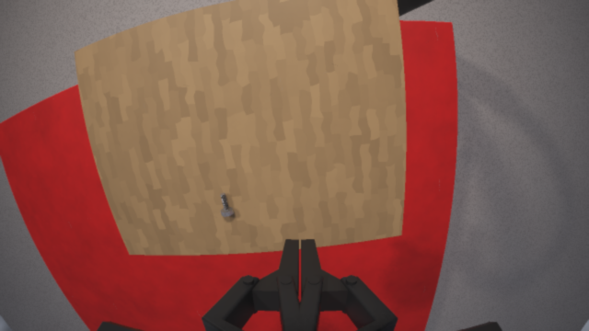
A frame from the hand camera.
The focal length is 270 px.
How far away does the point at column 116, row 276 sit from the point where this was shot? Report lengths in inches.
about 13.8 inches
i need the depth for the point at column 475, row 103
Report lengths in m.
about 1.002 metres
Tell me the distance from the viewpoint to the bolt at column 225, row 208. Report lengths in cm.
about 29.4 centimetres
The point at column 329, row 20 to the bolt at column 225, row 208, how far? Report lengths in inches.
about 8.9 inches
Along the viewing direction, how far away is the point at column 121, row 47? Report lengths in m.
about 0.241 metres
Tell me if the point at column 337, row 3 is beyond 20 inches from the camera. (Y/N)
N
